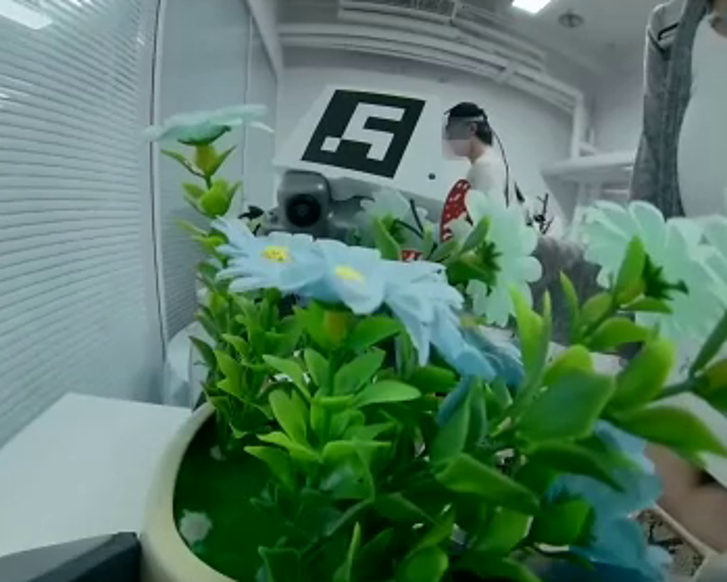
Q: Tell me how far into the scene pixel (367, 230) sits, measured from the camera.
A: Somewhere near 16.2 centimeters.
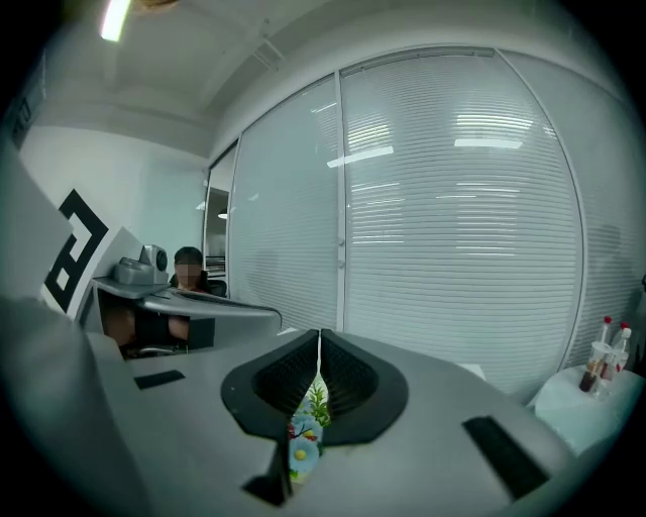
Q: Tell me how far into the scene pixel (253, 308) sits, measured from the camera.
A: Somewhere near 10.8 centimeters.
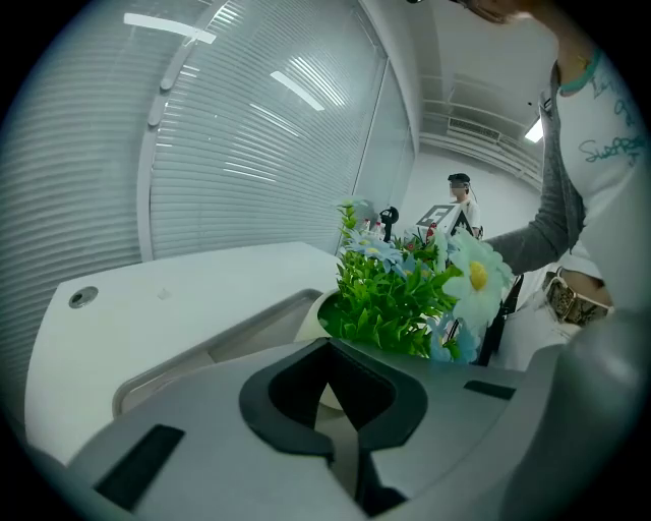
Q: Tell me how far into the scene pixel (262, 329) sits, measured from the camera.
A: Somewhere near 19.3 centimeters.
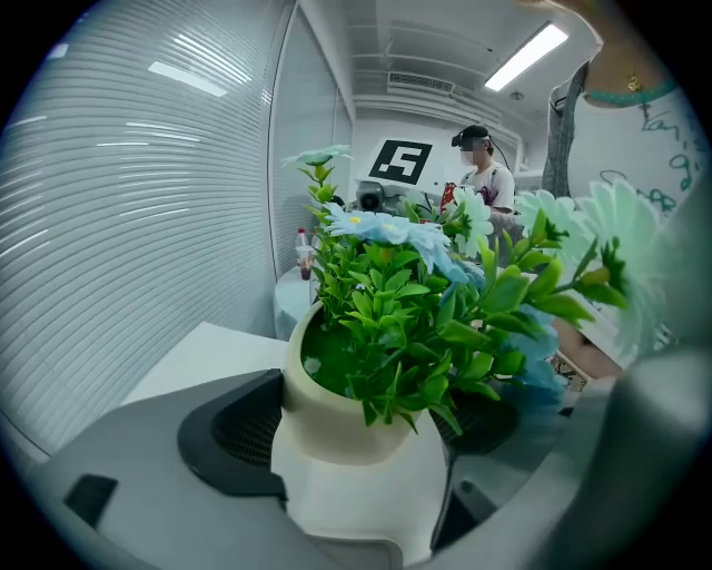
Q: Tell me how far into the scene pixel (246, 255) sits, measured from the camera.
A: Somewhere near 64.6 centimeters.
